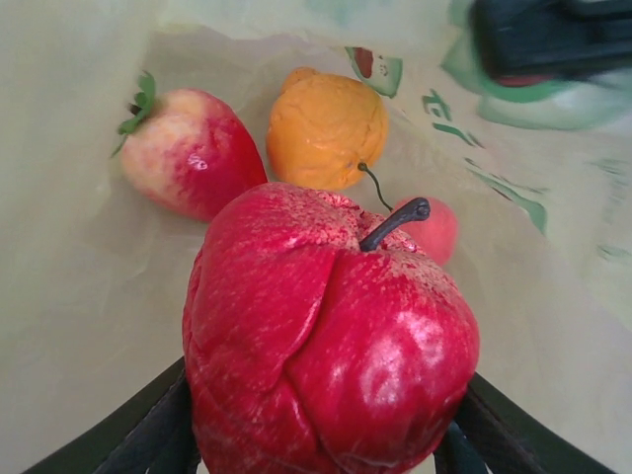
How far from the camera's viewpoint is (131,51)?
238 millimetres

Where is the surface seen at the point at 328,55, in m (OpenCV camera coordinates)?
(0.012, -0.133, 0.285)

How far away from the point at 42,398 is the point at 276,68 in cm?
23.0

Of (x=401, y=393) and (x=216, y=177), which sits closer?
(x=401, y=393)

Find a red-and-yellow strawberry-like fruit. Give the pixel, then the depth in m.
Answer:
[188, 152], 0.159 m

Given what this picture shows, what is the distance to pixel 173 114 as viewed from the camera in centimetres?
16.1

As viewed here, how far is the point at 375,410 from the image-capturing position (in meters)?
0.06

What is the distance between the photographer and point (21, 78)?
21.0 cm

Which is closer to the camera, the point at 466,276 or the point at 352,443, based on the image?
the point at 352,443

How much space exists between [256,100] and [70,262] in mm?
145

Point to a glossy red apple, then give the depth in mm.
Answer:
[326,337], 66 mm

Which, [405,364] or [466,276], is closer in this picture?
[405,364]

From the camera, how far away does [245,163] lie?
6.99 inches

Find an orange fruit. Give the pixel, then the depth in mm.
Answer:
[328,125], 185 mm

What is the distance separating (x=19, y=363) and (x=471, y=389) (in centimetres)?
17.5

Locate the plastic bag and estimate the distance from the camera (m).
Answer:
(69, 295), 0.172 m

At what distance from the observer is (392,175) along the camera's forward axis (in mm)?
252

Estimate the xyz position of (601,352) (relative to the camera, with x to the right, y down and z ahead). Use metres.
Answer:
(0.183, 0.074, 0.240)

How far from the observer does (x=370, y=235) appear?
0.09 metres

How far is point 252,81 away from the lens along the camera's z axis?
0.838 ft
